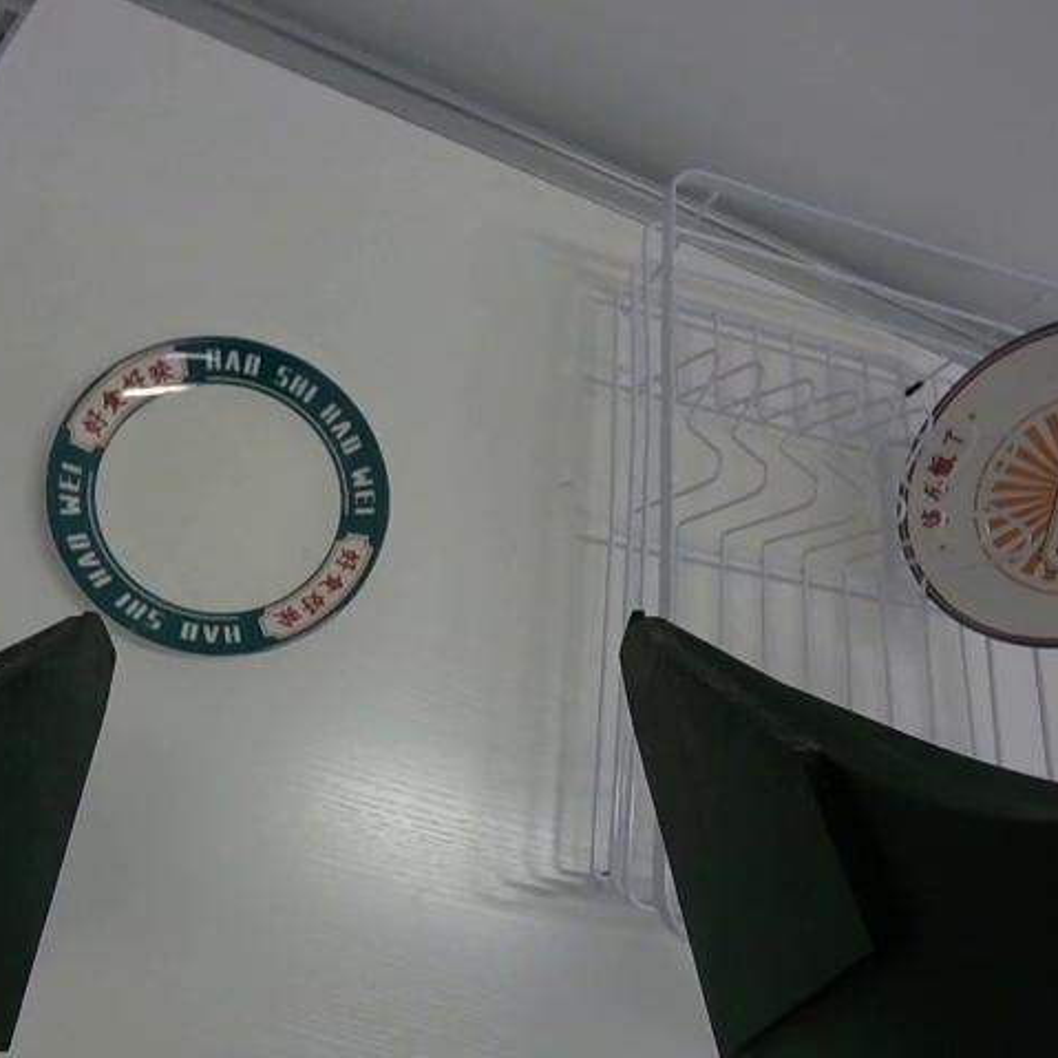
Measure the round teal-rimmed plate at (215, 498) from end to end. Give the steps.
Real size ≈ 18.2 cm
Endpoints: (47, 495), (387, 495)
Apparent size = 387 − 47 = 340 px
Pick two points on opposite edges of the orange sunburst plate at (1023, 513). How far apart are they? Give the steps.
Real size ≈ 18.3 cm
Endpoints: (999, 350), (999, 639)
Apparent size = 639 − 350 = 289 px
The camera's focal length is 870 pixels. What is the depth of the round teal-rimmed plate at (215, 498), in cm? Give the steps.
Depth = focal length × real size / apparent size = 870 × 18.2 / 340 = 46.6 cm
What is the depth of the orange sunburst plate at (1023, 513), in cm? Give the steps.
Depth = focal length × real size / apparent size = 870 × 18.3 / 289 = 55.1 cm
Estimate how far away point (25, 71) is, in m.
0.528
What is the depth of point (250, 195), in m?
0.543
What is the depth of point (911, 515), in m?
0.567
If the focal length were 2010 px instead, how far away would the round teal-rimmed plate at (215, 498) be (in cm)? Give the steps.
Depth = focal length × real size / apparent size = 2010 × 18.2 / 340 = 107.6 cm
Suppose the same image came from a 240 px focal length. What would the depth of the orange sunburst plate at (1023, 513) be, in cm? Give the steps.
Depth = focal length × real size / apparent size = 240 × 18.3 / 289 = 15.2 cm
